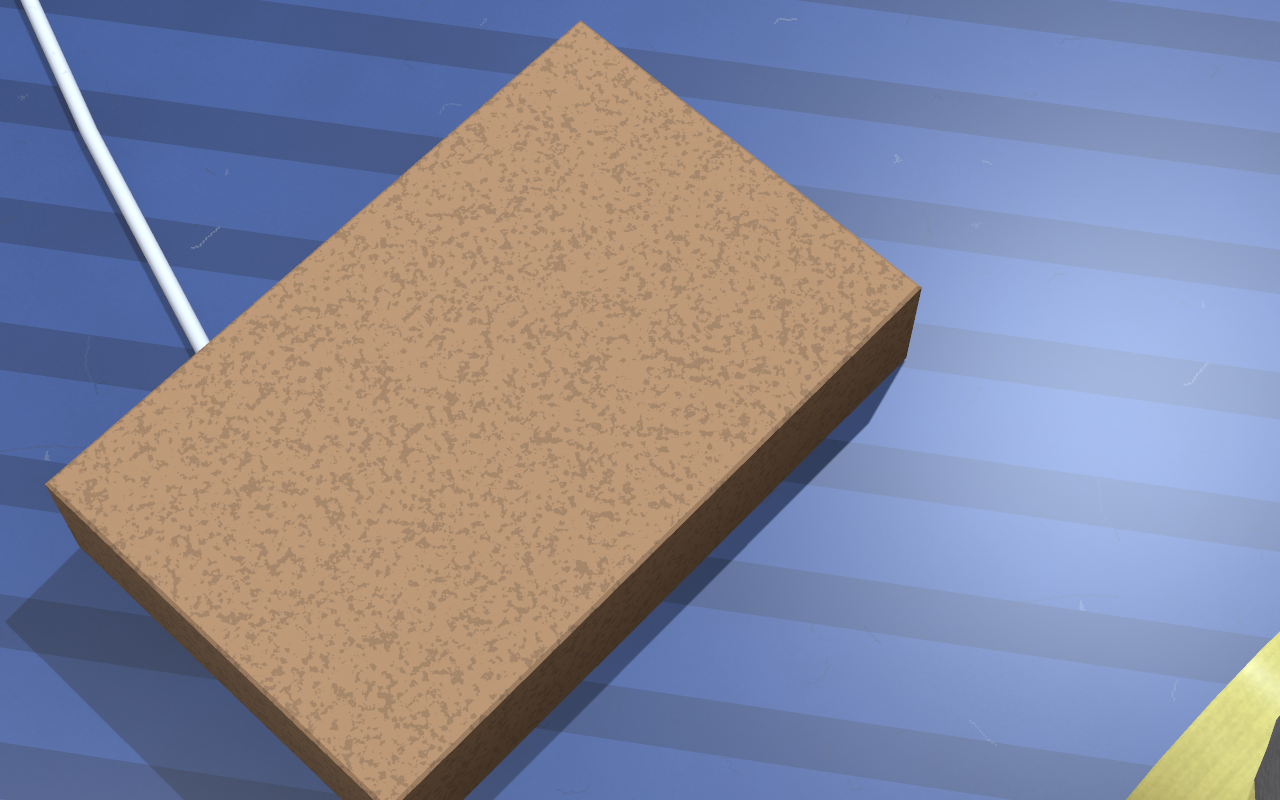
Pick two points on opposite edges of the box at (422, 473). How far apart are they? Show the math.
True size ≈ 16.3 cm
Opposite edges: (217, 679), (746, 150)
Size in the image = √((746 − 217)² + (679 − 150)²) = 748 px
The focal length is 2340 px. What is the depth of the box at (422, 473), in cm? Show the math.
Distance from the camera = focal length × true size / size in the image = 2340 × 16.3 / 748 = 51.0 cm
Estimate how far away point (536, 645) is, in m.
0.471
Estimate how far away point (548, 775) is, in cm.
49.5
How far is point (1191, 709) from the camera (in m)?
0.501
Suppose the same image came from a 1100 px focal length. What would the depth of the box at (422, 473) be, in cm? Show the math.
Distance from the camera = focal length × true size / size in the image = 1100 × 16.3 / 748 = 24.0 cm
